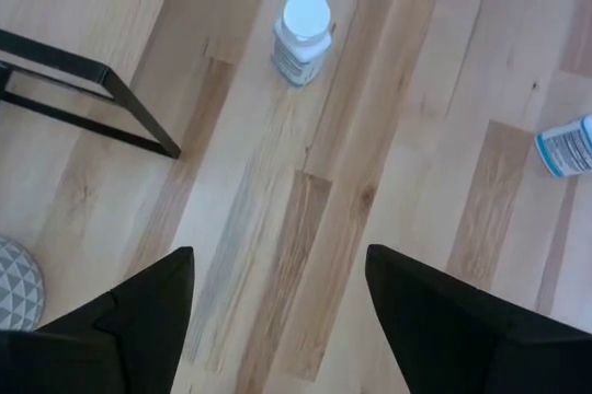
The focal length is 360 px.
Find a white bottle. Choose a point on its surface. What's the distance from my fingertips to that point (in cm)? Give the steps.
Where the fingertips would meet: at (279, 262), depth ~ 11.0 cm
White bottle: at (303, 36), depth ~ 28.8 cm
Forward = object depth - fingertip depth = 28.8 - 11.0 = 17.8 cm
Right of the fingertips ~ 3.6 cm
Down from the fingertips ~ -15.3 cm
Distance = sqrt(forward**2 + right**2 + down**2) = sqrt(17.8**2 + 3.6**2 + (-15.3)**2) = 23.7 cm
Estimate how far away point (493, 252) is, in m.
0.348
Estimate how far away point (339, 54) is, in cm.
37.1
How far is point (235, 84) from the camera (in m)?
0.370
